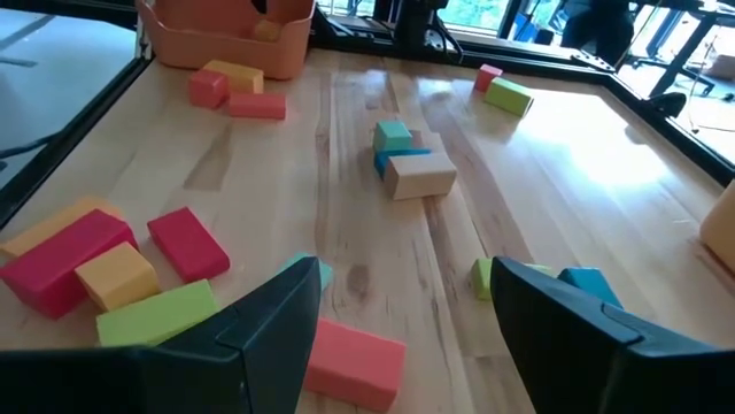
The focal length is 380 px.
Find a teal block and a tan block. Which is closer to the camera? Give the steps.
Teal block: at (392, 139), depth ≈ 37.3 cm
Tan block: at (419, 174), depth ≈ 33.6 cm
Comparison: 33.6 < 37.3
Closer: tan block
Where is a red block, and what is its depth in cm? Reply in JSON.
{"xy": [39, 276], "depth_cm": 20.6}
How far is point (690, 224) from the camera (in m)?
0.399
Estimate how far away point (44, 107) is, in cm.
36.5
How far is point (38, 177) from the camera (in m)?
0.296
